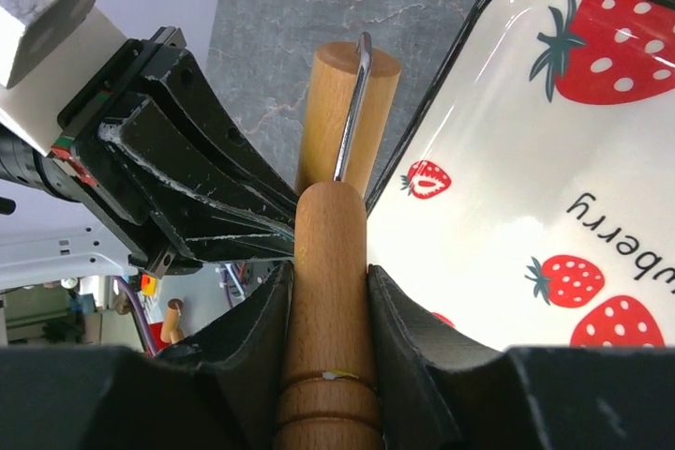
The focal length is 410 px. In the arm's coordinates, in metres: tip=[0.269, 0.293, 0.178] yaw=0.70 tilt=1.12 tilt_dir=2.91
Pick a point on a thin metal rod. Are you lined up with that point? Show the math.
Thin metal rod: pixel (345, 138)
Going straight down, the gripper lands at: (537, 241)
Offset right in the image ~ -0.022 m
Offset up in the image ~ 0.054 m
Image right, in the arm's axes = (cos(yaw), sin(yaw)) = (cos(0.70), sin(0.70)) = (0.765, 0.644)
Image up, in the arm's axes = (-sin(yaw), cos(yaw)) = (-0.644, 0.765)
Move = offset right * image right + offset up * image up = -0.022 * (0.765, 0.644) + 0.054 * (-0.644, 0.765) = (-0.052, 0.027) m
Target = tip + move = (0.269, 0.293) + (-0.052, 0.027) = (0.217, 0.320) m
Distance to move = sqrt((-0.052)**2 + 0.027**2) = 0.059 m
Lined up (within 0.02 m)? 0.059 >= 0.02, so no
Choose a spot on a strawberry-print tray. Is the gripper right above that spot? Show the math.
Strawberry-print tray: pixel (552, 197)
Going straight down, the gripper lands at: (537, 241)
Offset right in the image ~ 0.008 m
Offset up in the image ~ 0.028 m
Image right, in the arm's axes = (cos(yaw), sin(yaw)) = (cos(0.70), sin(0.70)) = (0.765, 0.644)
Image up, in the arm's axes = (-sin(yaw), cos(yaw)) = (-0.644, 0.765)
Move = offset right * image right + offset up * image up = 0.008 * (0.765, 0.644) + 0.028 * (-0.644, 0.765) = (-0.012, 0.027) m
Target = tip + move = (0.269, 0.293) + (-0.012, 0.027) = (0.257, 0.320) m
Distance to move = sqrt((-0.012)**2 + 0.027**2) = 0.030 m
Lined up (within 0.02 m)? 0.030 >= 0.02, so no
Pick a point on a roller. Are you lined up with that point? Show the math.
Roller: pixel (328, 405)
Going straight down, the gripper lands at: (537, 241)
Offset right in the image ~ 0.042 m (measured in the arm's xy plane; from this camera angle, the point appears left of the landing spot)
Offset up in the image ~ -0.022 m
Image right, in the arm's axes = (cos(yaw), sin(yaw)) = (cos(0.70), sin(0.70)) = (0.765, 0.644)
Image up, in the arm's axes = (-sin(yaw), cos(yaw)) = (-0.644, 0.765)
Move = offset right * image right + offset up * image up = 0.042 * (0.765, 0.644) + (-0.022) * (-0.644, 0.765) = (0.046, 0.010) m
Target = tip + move = (0.269, 0.293) + (0.046, 0.010) = (0.315, 0.303) m
Distance to move = sqrt(0.046**2 + 0.010**2) = 0.047 m
Lined up (within 0.02 m)? 0.047 >= 0.02, so no
